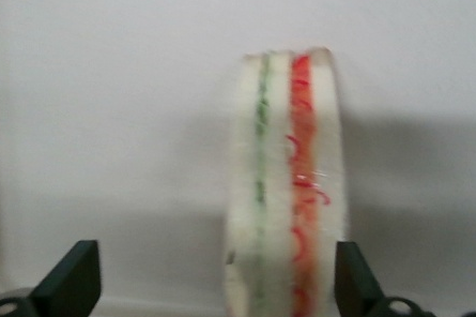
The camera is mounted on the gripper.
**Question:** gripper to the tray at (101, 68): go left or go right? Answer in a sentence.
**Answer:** To center on the tray at (101, 68), the arm must translate left.

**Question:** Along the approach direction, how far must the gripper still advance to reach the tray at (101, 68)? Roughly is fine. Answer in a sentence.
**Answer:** The fingertips would come level with the tray at (101, 68) after a forward move of 87 millimetres.

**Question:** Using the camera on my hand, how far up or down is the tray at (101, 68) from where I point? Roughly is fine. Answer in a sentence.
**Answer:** Aligning the fingers with the tray at (101, 68), as seen in the wrist camera, takes a vertical move of 66 millimetres up.

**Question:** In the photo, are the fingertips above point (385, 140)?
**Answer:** No.

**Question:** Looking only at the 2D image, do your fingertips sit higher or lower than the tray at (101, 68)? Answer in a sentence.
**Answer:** In the 2D image, the fingertips appear lower than the tray at (101, 68).

